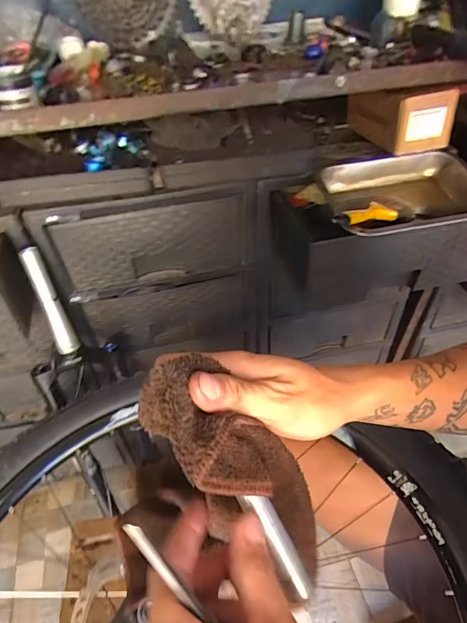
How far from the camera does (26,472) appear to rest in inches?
20.60

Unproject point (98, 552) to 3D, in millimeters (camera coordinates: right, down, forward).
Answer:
(-209, 376, 562)

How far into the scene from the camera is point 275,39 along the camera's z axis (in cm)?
89.1

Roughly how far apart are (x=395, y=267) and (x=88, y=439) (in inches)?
21.29

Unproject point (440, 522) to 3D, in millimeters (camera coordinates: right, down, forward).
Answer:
(211, 216, 368)

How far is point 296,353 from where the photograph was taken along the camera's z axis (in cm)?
100.8

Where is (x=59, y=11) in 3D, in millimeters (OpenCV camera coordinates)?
(-301, -504, 801)

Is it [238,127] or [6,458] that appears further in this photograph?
[238,127]

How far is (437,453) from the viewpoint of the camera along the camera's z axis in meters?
0.422

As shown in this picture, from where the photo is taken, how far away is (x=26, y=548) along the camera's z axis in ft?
3.144

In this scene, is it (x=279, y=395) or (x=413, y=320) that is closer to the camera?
(x=279, y=395)

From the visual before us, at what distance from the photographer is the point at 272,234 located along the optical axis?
2.537ft

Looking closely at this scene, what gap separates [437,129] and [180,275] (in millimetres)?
498

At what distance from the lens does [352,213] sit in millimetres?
616

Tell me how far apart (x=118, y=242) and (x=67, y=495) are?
0.779 m

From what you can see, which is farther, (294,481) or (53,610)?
(53,610)

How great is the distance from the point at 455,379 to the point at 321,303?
35.6 centimetres

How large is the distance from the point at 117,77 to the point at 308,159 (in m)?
0.298

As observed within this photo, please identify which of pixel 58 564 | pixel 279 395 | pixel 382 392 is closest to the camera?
pixel 279 395

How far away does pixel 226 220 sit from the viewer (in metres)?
0.735

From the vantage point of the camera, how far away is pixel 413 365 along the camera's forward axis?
31.3 centimetres

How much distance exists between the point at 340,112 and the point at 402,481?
0.711 m

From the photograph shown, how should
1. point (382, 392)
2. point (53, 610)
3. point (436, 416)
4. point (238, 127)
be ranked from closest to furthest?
point (382, 392) < point (436, 416) < point (238, 127) < point (53, 610)
